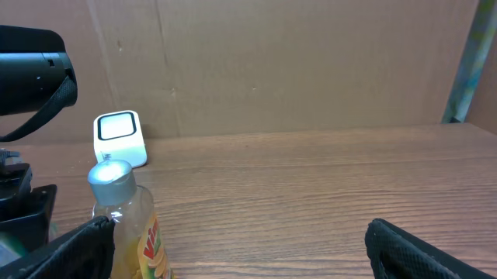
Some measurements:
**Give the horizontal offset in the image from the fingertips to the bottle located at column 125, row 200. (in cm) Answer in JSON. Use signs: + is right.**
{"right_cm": -9.2}

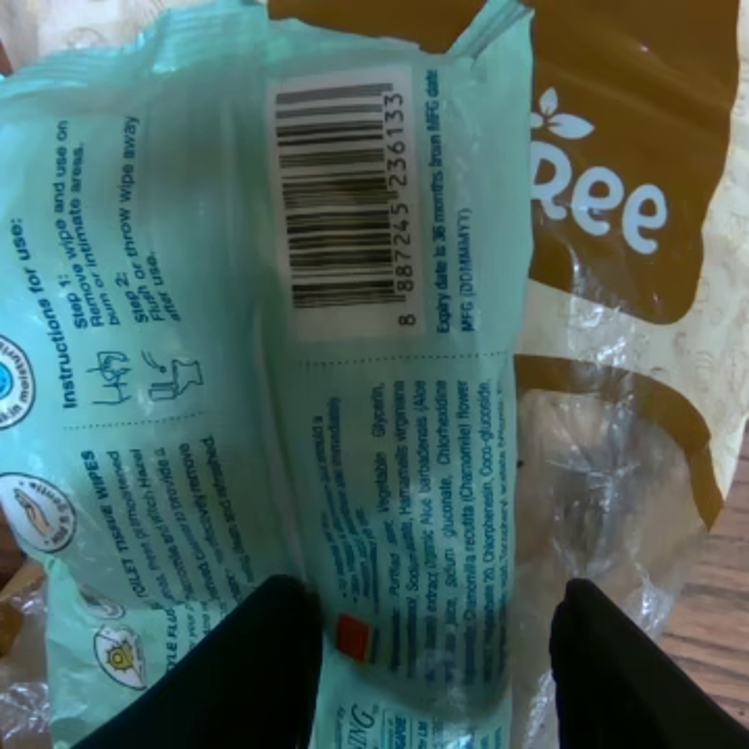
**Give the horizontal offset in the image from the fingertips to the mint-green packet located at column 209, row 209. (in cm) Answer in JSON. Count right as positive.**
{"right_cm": -2.4}

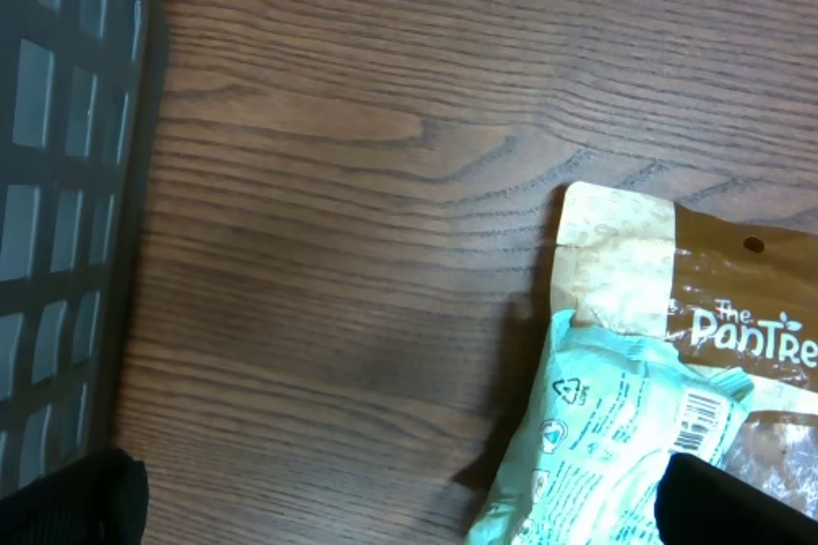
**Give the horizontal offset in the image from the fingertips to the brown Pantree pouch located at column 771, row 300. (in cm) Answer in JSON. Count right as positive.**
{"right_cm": 14.4}

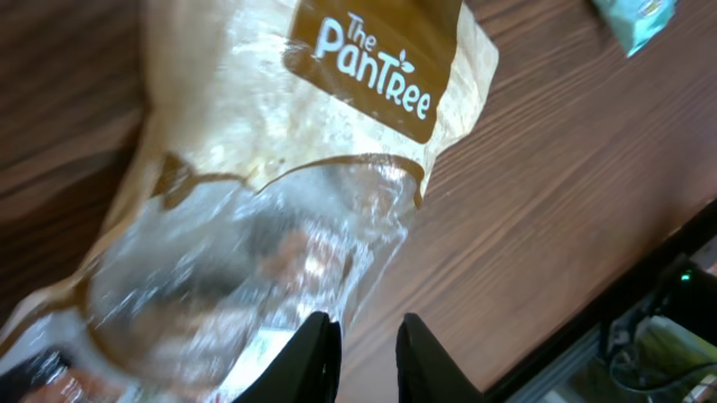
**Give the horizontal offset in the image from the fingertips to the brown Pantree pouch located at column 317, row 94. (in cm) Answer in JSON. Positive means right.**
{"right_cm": -1.2}

